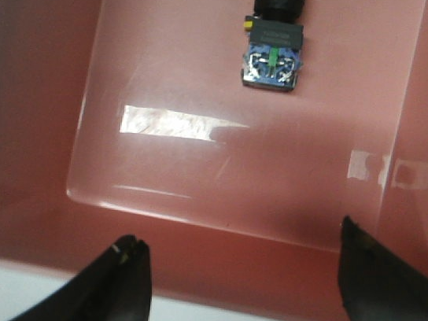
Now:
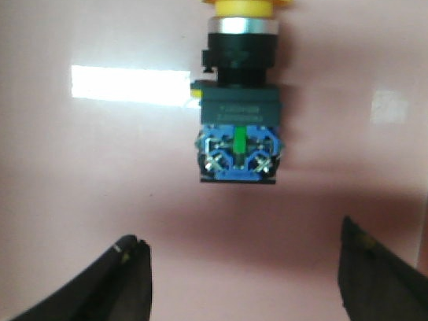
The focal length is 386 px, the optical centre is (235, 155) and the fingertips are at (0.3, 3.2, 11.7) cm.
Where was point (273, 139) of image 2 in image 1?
[295, 59]
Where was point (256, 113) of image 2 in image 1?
[286, 39]
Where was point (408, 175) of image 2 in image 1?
[385, 111]
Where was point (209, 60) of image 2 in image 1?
[259, 6]
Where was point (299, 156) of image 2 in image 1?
[309, 88]
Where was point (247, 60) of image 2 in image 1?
[286, 4]
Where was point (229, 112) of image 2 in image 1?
[269, 36]
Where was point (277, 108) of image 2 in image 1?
[301, 37]
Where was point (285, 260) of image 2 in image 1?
[290, 171]
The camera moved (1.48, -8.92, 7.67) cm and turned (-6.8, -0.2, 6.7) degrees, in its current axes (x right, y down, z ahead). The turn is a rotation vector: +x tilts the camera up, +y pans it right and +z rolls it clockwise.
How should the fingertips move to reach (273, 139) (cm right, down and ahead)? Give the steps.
Same point in image 1: (295, 59)
Lens distortion: small
Without the rotation = (295, 59) rotated by (6.8, 0.2, -6.7) degrees = (284, 2)
Parallax in y = 2 - 139 = -137 px
Pixels from centre = 2 - 155 = -153 px
Depth = (focal length * move down - pixels from centre * move ahead) / parallax = (386 * (-8.92) - (-153) * 7.67) / (-137) = (-3443.12 - (-1173.51)) / (-137) = -2269.61 / (-137) = 16.6 cm
Right of the camera = (x - centre x) * depth / focal length = (273 - 235) * 16.6 / 386 = 1.6 cm
Down from the camera = (y - centre y) * depth / focal length = (139 - 155) * 16.6 / 386 = -0.7 cm
From the fingertips = (right, down, depth) - fingertips = (1.6, -0.7, 16.6) - (0.3, 3.2, 11.7) = (1.3, -3.9, 4.9) cm
Between the fingers? no
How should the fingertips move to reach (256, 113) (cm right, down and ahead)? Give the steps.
Same point in image 1: (286, 39)
Lens distortion: small
Without the rotation = (286, 39) rotated by (6.8, 0.2, -6.7) degrees = (272, -19)
Parallax in y = -19 - 113 = -132 px
Pixels from centre = -19 - 155 = -174 px
Depth = (focal length * move down - pixels from centre * move ahead) / parallax = (386 * (-8.92) - (-174) * 7.67) / (-132) = (-3443.12 - (-1334.58)) / (-132) = -2108.54 / (-132) = 16.0 cm
Right of the camera = (x - centre x) * depth / focal length = (256 - 235) * 16.0 / 386 = 0.9 cm
Down from the camera = (y - centre y) * depth / focal length = (113 - 155) * 16.0 / 386 = -1.7 cm
From the fingertips = (right, down, depth) - fingertips = (0.9, -1.7, 16.0) - (0.3, 3.2, 11.7) = (0.6, -4.9, 4.3) cm
Between the fingers? no
